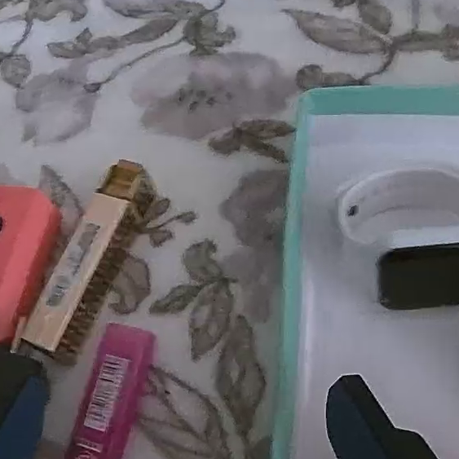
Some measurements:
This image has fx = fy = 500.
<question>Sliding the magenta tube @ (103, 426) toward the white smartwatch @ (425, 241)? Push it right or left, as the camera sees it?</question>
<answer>right</answer>
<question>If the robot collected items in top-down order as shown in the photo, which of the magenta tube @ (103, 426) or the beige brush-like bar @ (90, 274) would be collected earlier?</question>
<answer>the beige brush-like bar</answer>
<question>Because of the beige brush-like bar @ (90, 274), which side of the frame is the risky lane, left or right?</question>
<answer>left</answer>
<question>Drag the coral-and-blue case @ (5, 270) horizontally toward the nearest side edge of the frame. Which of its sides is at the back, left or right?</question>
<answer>right</answer>
